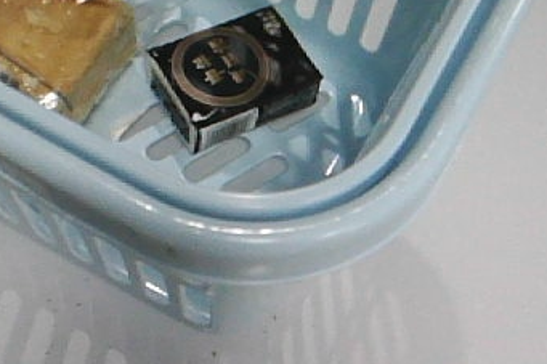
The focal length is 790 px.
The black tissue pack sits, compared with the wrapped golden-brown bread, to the right in the photo.
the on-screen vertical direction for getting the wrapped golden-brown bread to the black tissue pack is down
